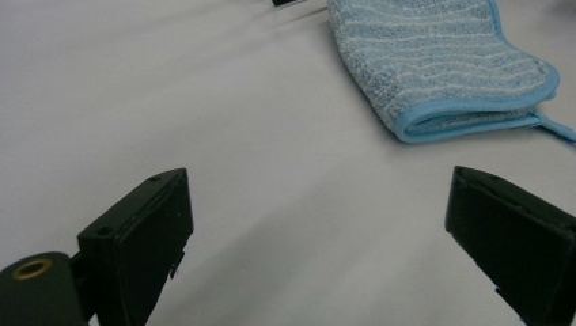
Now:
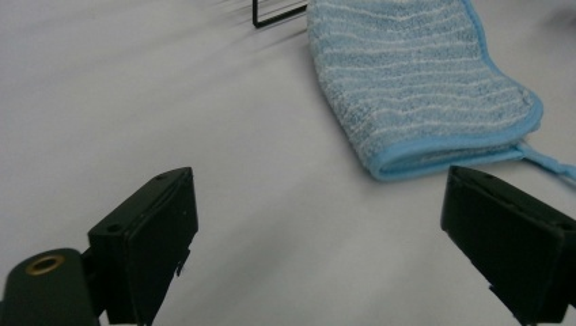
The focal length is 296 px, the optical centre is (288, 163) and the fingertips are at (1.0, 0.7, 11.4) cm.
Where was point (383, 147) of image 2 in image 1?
[409, 106]
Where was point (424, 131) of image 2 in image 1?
[447, 92]
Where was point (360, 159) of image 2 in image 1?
[384, 122]
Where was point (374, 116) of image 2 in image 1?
[398, 78]
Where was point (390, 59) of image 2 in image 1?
[408, 32]
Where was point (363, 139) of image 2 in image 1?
[387, 101]
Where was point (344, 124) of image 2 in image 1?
[367, 90]
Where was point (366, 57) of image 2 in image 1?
[385, 30]
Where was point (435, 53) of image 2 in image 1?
[451, 28]
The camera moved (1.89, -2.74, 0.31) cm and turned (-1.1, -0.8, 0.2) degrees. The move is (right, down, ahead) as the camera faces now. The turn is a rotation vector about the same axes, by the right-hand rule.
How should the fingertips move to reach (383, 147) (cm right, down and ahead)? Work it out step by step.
Match in image 1: (409, 106)
Lens distortion: small
Corrected for the turn = (409, 106) rotated by (1.1, 0.8, -0.2) degrees = (414, 99)
Shift in y = 99 - 147 = -48 px
Pixels from centre = 99 - 163 = -64 px
Depth = (focal length * move down - pixels from centre * move ahead) / shift = (296 * (-2.74) - (-64) * 0.31) / (-48) = (-811.04 - (-19.84)) / (-48) = -791.2 / (-48) = 16.5 cm
Right of the camera = (x - centre x) * depth / focal length = (383 - 288) * 16.5 / 296 = 5.3 cm
Down from the camera = (y - centre y) * depth / focal length = (147 - 163) * 16.5 / 296 = -0.9 cm
From the fingertips = (right, down, depth) - fingertips = (5.3, -0.9, 16.5) - (1.0, 0.7, 11.4) = (4.3, -1.6, 5.1) cm
Between the fingers? no
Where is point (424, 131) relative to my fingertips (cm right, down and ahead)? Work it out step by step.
Match in image 1: (447, 92)
Lens distortion: small
Corrected for the turn = (447, 92) rotated by (1.1, 0.8, -0.2) degrees = (453, 85)
Shift in y = 85 - 131 = -46 px
Pixels from centre = 85 - 163 = -78 px
Depth = (focal length * move down - pixels from centre * move ahead) / shift = (296 * (-2.74) - (-78) * 0.31) / (-46) = (-811.04 - (-24.18)) / (-46) = -786.86 / (-46) = 17.1 cm
Right of the camera = (x - centre x) * depth / focal length = (424 - 288) * 17.1 / 296 = 7.9 cm
Down from the camera = (y - centre y) * depth / focal length = (131 - 163) * 17.1 / 296 = -1.8 cm
From the fingertips = (right, down, depth) - fingertips = (7.9, -1.8, 17.1) - (1.0, 0.7, 11.4) = (6.9, -2.5, 5.7) cm
Between the fingers? no
